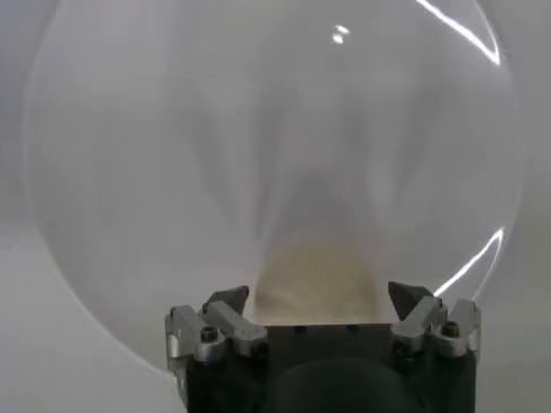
**How far is the spot at pixel (23, 347) from the spot at pixel (461, 63)?
[A] 18.5cm
[B] 9.8cm
[C] 5.2cm
[D] 34.9cm**
D

**Guess how far the spot at pixel (498, 395) is from the lens.
[A] 14.1cm
[B] 25.9cm
[C] 4.2cm
[D] 7.7cm**
B

**Find the distance between the spot at pixel (461, 63) and the camera.
[A] 82.6cm
[B] 24.2cm
[C] 13.1cm
[D] 44.8cm**
B

